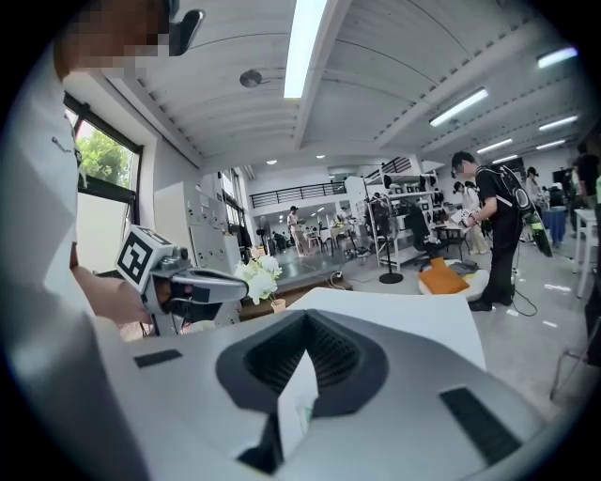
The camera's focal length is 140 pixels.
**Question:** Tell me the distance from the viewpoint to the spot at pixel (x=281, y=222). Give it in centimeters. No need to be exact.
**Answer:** That's 479 cm.

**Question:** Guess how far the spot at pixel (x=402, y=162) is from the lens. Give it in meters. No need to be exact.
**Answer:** Approximately 5.81 m.

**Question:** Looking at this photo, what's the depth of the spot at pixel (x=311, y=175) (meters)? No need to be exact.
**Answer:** Maybe 4.73 m.

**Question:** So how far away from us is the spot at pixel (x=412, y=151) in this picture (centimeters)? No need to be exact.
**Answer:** 311 cm from the camera.

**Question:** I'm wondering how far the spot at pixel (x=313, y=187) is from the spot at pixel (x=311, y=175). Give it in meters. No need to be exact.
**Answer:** roughly 0.46 m

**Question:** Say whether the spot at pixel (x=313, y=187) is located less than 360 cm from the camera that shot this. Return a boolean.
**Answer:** false

